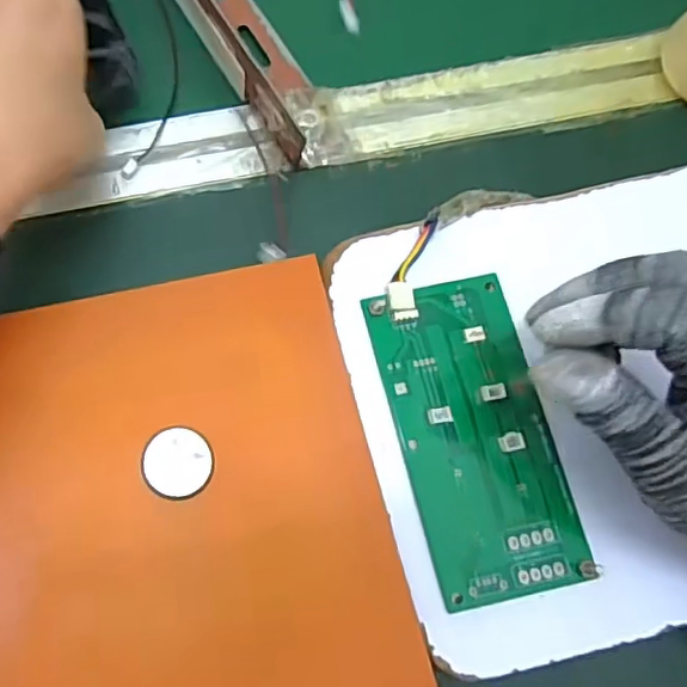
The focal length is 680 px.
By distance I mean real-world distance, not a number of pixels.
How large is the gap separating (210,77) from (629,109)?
226mm

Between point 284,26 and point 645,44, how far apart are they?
27.2 centimetres

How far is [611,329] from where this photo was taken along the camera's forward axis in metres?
0.25

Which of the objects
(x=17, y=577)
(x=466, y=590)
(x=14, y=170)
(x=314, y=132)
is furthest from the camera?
(x=314, y=132)

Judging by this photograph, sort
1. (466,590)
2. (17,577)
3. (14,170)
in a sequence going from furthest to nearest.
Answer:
1. (466,590)
2. (17,577)
3. (14,170)

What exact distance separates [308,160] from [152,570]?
0.691 ft

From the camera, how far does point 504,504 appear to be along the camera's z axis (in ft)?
1.00

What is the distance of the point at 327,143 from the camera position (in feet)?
1.16

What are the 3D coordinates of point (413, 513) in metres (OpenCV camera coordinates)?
(0.027, 0.071, 0.297)

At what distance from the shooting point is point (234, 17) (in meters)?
0.37

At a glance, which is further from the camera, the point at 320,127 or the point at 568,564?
the point at 320,127

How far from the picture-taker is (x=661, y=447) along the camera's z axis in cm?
25.6

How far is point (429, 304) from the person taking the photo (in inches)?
12.66

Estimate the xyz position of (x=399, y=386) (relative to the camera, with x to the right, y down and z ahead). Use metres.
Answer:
(0.022, 0.018, 0.309)

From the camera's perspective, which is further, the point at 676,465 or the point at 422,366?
the point at 422,366

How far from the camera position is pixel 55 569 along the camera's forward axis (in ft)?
0.84

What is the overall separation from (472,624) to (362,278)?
5.96 inches

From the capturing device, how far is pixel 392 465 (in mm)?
299

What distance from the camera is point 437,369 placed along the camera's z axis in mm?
313

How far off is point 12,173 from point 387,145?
203 mm

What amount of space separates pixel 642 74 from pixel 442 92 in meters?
0.11

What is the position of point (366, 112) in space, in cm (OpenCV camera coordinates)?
(1.0, -12.2, 36.1)
